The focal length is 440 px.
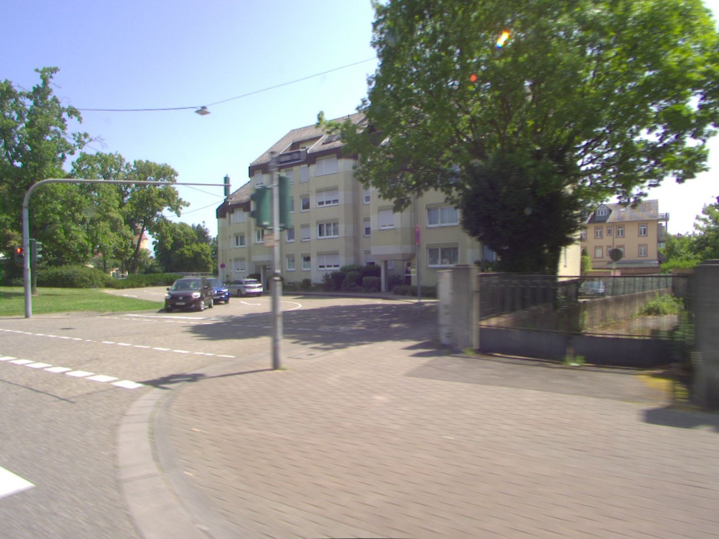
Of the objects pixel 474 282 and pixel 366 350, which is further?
pixel 366 350

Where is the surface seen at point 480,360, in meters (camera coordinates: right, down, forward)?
(2.05, 1.48, 7.47)

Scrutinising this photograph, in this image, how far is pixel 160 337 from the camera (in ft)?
38.0

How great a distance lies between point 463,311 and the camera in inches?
316

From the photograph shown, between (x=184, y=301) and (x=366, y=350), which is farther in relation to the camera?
(x=184, y=301)

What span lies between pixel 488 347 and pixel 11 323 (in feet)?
54.7

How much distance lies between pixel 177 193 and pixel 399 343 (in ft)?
233

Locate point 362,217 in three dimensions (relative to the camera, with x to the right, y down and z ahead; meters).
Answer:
(0.29, -4.36, 38.48)

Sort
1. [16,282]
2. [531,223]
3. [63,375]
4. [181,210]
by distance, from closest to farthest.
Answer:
[63,375], [531,223], [16,282], [181,210]

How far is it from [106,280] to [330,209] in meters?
34.4

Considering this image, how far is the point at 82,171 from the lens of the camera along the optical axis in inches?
1387

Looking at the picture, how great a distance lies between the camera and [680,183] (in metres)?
15.0

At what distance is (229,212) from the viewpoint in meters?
53.4

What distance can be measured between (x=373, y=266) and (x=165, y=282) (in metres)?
42.4

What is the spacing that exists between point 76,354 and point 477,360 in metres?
7.96

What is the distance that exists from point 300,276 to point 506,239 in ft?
100

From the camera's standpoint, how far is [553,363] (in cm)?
714

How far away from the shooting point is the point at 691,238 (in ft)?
147

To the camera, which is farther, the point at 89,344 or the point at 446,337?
the point at 89,344

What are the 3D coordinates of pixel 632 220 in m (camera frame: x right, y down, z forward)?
(47.61, -8.24, 76.83)

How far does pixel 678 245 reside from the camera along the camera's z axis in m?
44.9

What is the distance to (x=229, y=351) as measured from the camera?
9.21 m

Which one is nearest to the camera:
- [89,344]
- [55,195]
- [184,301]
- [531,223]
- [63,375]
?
[63,375]
